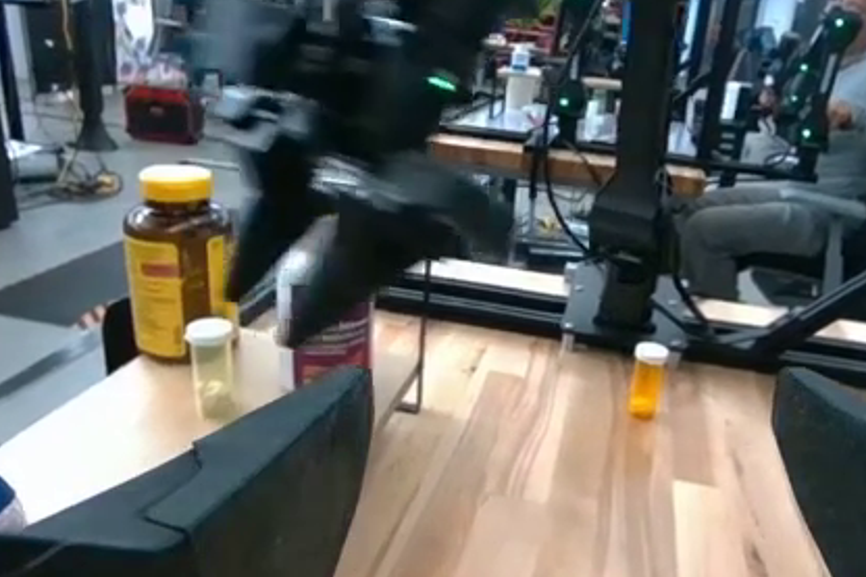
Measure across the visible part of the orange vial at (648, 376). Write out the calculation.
True size: about 6.6 cm
Endpoints: (642, 418), (654, 342)
Size in the image = sqrt((654 - 642)^2 + (418 - 342)^2) = 77 px
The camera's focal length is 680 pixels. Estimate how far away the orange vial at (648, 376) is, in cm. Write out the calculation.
Distance = focal length * true size / size in the image = 680 * 6.6 / 77 = 58.3 cm
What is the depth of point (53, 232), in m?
2.850
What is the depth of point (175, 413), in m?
0.439
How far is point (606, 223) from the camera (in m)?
0.619
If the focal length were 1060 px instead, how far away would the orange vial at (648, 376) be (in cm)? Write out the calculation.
Distance = focal length * true size / size in the image = 1060 * 6.6 / 77 = 90.9 cm
